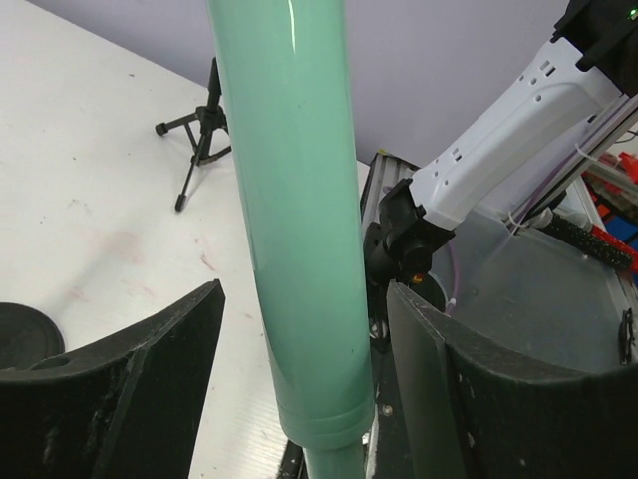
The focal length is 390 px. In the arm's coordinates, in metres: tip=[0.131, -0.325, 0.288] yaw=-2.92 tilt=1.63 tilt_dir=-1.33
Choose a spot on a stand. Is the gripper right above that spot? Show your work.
Stand: pixel (211, 115)
Spot straight below the gripper: (304, 293)
Gap right in the picture ≈ -0.083 m
Gap up in the picture ≈ 0.371 m
Picture right, in the arm's axes = (cos(yaw), sin(yaw)) = (cos(-2.92), sin(-2.92)) = (-0.976, -0.220)
Picture up, in the arm's axes = (-sin(yaw), cos(yaw)) = (0.220, -0.976)
Move = gap right × picture right + gap up × picture up = -0.083 × (-0.976, -0.220) + 0.371 × (0.220, -0.976) = (0.163, -0.344) m
New position = tip + move = (0.131, -0.325) + (0.163, -0.344) = (0.294, -0.669) m
Distance to move = √(0.163² + (-0.344)²) = 0.381 m
Lined up (within 0.02 m)? 0.381 ≥ 0.02, so no
